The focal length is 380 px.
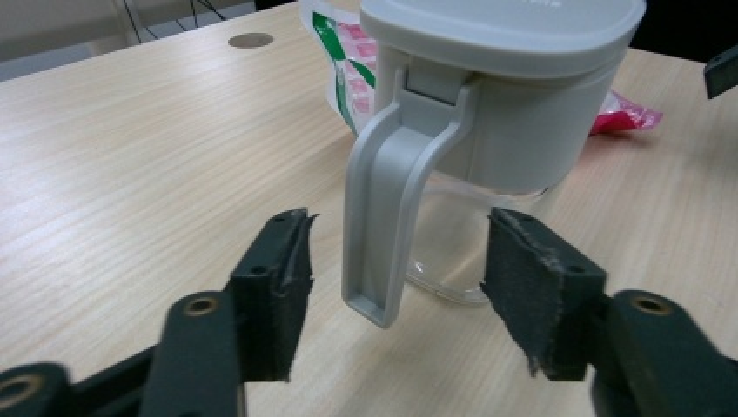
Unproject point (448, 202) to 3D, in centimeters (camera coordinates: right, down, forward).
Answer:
(4.5, -0.4, 21.7)

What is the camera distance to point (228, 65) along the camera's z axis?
36.4 cm

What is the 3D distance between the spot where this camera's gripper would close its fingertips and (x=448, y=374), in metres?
0.07

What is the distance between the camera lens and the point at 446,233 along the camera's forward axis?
199 millimetres

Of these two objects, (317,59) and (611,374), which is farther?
(317,59)

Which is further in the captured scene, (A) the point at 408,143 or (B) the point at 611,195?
(B) the point at 611,195

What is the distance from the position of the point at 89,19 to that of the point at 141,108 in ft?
4.48

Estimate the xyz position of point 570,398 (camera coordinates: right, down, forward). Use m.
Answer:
(0.074, 0.070, 0.138)

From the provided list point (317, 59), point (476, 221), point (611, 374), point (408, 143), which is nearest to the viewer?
point (611, 374)

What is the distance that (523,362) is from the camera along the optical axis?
0.15 meters

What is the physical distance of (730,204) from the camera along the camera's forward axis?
0.22 meters

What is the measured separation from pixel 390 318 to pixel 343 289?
2.0 cm

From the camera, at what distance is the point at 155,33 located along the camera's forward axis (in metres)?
1.44

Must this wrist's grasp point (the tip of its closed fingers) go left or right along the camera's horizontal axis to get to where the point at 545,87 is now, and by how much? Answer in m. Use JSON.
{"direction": "right", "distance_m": 0.027}

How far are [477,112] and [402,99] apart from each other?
1.7 cm

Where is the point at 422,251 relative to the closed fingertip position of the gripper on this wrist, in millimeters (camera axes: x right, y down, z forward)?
(17, 14, 76)

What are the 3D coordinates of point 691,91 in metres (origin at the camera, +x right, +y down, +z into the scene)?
(0.286, -0.105, 0.333)

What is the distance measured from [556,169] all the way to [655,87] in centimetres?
33.6

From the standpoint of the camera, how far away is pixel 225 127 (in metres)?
0.28

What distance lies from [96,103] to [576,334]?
36.5cm

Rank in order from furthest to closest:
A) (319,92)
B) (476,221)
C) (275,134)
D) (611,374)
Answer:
(319,92)
(275,134)
(476,221)
(611,374)

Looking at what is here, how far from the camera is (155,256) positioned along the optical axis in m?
0.19

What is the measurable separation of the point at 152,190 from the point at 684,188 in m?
0.32

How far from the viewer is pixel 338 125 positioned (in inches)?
11.01

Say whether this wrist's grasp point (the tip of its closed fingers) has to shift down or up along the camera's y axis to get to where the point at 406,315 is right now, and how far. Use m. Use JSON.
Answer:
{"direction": "down", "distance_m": 0.039}

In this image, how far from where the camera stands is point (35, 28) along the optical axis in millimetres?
1197

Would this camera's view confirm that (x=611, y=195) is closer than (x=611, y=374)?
No
